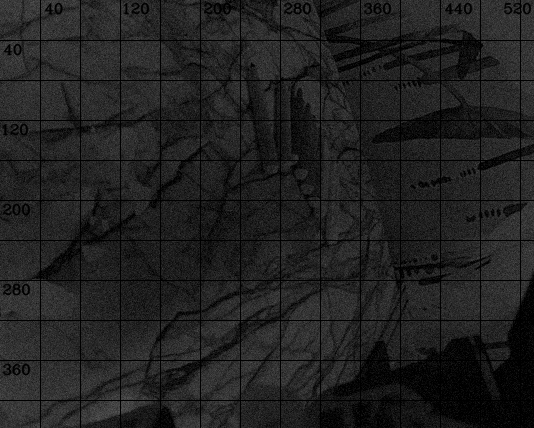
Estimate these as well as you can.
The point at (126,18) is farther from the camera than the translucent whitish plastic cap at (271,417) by 19 cm.
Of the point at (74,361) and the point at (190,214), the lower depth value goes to the point at (74,361).
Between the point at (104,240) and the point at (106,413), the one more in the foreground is the point at (106,413).
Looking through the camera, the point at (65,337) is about 18 cm away.
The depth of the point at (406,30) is 64 cm.
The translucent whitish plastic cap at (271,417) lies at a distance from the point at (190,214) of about 23 cm.
